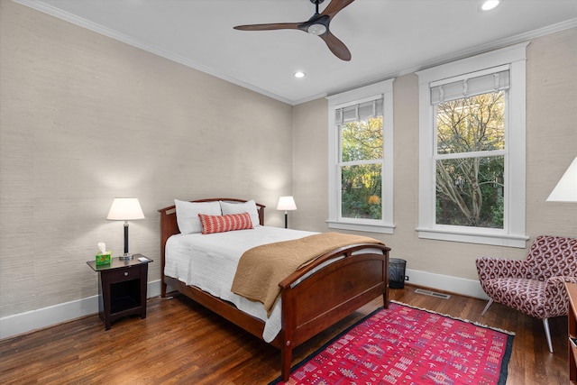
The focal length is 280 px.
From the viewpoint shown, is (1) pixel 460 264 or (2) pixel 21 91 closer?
(2) pixel 21 91

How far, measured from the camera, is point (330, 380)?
185 cm

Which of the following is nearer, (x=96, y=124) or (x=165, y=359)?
(x=165, y=359)

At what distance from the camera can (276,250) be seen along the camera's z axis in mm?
2293

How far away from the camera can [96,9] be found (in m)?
2.63

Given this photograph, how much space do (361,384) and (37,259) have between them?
293 cm

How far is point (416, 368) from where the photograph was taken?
1988 millimetres

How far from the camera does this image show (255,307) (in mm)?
2051

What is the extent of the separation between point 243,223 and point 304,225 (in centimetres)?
167

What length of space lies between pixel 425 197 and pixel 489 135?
100 cm

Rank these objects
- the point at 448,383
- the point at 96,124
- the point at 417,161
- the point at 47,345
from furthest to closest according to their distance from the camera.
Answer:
1. the point at 417,161
2. the point at 96,124
3. the point at 47,345
4. the point at 448,383

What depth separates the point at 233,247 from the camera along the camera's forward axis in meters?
2.50

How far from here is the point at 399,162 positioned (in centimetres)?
393

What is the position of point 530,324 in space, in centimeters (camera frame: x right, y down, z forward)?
(224, 122, 261)

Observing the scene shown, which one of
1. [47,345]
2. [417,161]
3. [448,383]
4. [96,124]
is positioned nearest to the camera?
[448,383]

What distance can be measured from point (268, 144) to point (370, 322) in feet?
10.3

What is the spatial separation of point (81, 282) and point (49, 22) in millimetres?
2503

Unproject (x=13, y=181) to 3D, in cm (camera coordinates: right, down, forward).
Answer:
(-239, -9, 245)

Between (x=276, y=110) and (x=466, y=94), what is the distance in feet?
9.29

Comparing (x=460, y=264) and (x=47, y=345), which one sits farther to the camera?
(x=460, y=264)

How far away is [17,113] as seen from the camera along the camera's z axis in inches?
97.4

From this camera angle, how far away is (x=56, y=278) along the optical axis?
8.75ft

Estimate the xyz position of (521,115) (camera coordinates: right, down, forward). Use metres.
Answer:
(2.51, -0.83, 3.04)
